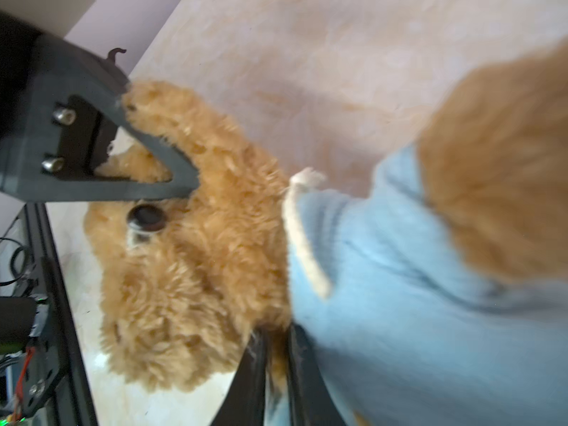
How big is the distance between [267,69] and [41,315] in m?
0.404

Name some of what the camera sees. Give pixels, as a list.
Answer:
- light-blue hooded shirt [423,313]

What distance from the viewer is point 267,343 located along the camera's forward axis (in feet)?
0.279

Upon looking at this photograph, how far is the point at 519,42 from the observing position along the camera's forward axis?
0.169 m

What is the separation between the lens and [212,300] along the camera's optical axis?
89mm

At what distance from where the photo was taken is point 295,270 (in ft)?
0.270

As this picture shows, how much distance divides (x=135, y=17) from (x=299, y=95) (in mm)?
469

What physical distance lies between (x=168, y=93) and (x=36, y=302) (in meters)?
0.382

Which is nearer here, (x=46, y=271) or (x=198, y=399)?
(x=198, y=399)

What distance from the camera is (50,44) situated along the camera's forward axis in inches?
3.41

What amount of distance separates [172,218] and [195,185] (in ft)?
0.061

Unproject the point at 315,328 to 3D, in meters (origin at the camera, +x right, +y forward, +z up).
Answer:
(0.010, 0.082, -0.036)

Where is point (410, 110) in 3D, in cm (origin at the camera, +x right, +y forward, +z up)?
(9.8, 18.8, 7.5)

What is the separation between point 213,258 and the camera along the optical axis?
91mm

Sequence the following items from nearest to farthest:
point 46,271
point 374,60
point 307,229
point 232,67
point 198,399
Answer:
point 307,229 < point 198,399 < point 374,60 < point 232,67 < point 46,271

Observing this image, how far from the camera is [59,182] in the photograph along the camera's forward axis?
0.340 ft

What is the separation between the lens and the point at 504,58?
0.170m

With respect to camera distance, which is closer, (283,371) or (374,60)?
(283,371)
